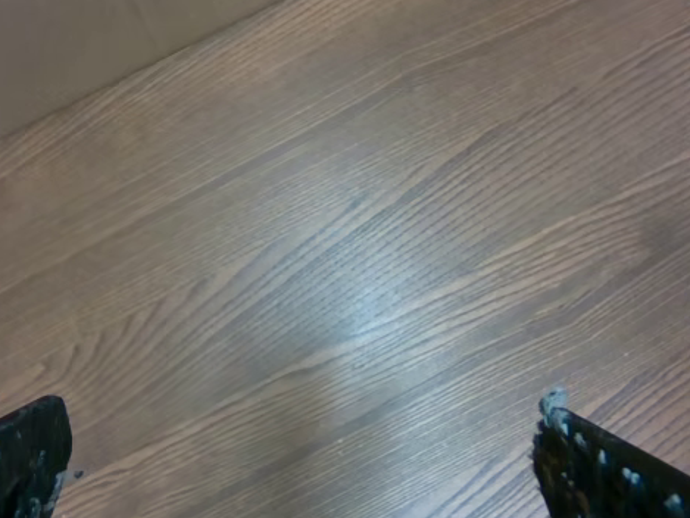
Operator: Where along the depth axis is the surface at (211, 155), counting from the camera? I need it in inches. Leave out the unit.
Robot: 20.2
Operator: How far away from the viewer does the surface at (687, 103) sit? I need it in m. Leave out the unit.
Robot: 0.534
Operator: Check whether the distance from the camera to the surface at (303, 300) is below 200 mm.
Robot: No
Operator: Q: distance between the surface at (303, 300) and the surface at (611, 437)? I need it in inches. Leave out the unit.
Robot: 16.3
